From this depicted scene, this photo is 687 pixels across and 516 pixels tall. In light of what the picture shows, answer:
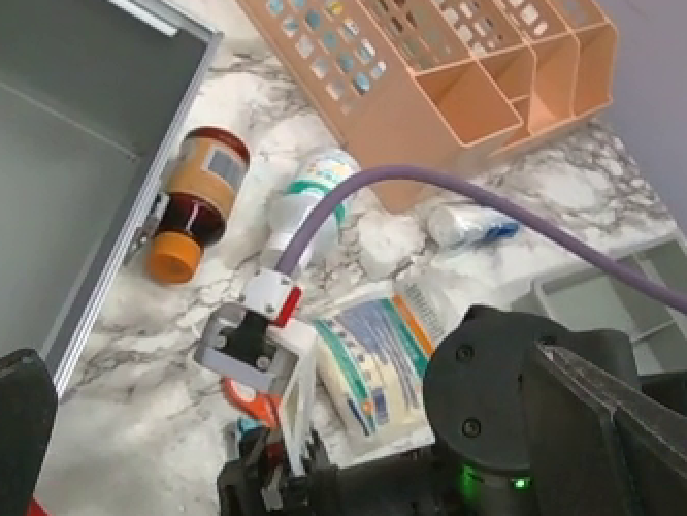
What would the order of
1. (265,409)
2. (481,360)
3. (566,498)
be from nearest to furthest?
(566,498) → (481,360) → (265,409)

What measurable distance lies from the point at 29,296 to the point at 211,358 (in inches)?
5.97

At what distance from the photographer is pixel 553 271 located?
0.641 metres

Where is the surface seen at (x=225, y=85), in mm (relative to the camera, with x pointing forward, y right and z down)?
(587, -86, -125)

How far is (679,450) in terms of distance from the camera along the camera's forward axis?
94 mm

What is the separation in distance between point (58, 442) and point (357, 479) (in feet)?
0.539

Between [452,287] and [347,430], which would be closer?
[347,430]

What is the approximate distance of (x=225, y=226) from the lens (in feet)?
1.573

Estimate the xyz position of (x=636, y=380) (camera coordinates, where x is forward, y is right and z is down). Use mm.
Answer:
(260, 94, 39)

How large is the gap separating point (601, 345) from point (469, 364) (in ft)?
0.140

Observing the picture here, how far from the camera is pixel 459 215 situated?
0.605 m

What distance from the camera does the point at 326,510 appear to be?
0.312 meters

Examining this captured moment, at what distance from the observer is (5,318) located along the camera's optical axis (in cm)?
41.0

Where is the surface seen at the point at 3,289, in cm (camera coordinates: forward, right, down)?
(41.7, -17.8, 1.7)

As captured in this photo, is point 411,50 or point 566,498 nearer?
point 566,498

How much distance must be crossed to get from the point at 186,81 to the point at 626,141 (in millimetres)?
591

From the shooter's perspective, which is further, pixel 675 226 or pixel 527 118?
pixel 675 226

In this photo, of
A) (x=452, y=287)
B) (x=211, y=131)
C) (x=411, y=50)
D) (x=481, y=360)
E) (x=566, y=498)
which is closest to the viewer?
(x=566, y=498)

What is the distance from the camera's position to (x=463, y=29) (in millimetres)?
699

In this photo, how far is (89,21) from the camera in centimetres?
43.1

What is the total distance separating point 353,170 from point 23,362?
42.2cm

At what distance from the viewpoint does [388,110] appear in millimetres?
579

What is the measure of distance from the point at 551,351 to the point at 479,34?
599 millimetres
